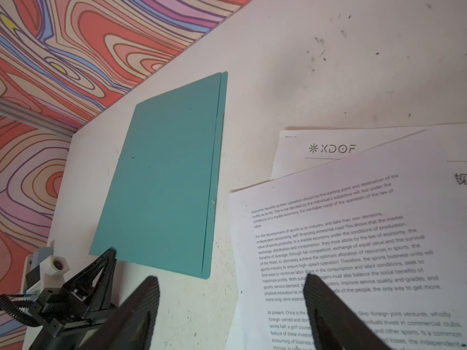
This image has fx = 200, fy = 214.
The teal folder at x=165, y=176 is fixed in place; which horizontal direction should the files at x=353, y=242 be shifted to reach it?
Left.
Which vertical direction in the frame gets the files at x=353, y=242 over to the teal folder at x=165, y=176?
Up.
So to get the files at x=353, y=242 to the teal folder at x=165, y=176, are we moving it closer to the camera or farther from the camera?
Farther.
